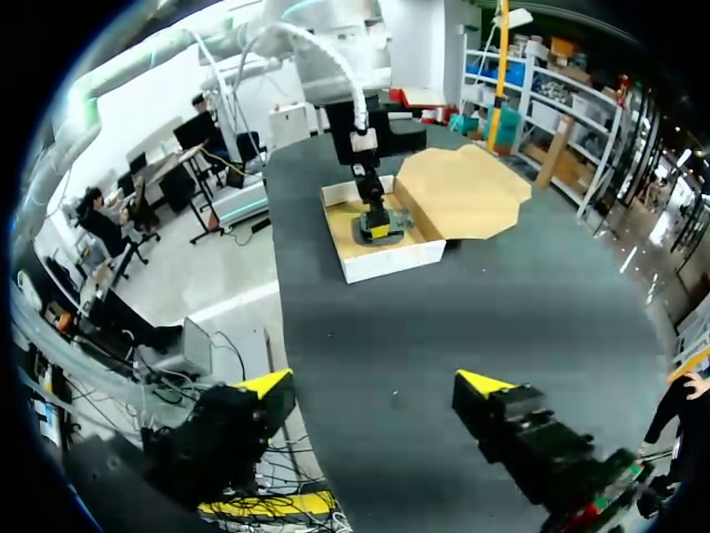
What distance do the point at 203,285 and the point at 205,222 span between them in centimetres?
84.9

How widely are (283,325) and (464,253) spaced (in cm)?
28.7

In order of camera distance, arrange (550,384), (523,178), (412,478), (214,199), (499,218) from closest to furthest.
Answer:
(412,478) → (550,384) → (499,218) → (523,178) → (214,199)

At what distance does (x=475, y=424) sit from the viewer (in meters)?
0.076

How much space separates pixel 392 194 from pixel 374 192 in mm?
196

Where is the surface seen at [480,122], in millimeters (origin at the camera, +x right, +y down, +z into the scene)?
(1453, -2136, 2268)

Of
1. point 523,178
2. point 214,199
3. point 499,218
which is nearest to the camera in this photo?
point 499,218

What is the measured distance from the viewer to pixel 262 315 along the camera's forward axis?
3.771 ft

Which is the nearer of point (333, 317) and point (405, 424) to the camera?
point (405, 424)

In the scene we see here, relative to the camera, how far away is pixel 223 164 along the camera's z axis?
1667mm

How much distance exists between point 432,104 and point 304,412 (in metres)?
1.641

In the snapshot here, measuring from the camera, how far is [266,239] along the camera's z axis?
151.7cm

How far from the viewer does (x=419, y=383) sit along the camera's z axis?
23.6 cm

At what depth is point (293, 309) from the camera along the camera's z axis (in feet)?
0.985

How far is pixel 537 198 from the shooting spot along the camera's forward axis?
1.508 feet

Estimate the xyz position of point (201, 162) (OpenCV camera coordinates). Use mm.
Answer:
(-1777, -1278, 1705)

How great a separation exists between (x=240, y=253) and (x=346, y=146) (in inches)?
60.24

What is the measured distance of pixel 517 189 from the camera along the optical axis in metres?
0.297

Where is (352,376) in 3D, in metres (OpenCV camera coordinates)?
(-0.021, 0.103, 0.245)

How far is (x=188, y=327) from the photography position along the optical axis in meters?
0.785

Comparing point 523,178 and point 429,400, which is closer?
point 429,400

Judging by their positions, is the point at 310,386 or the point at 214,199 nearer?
the point at 310,386

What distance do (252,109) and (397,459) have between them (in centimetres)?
342.4
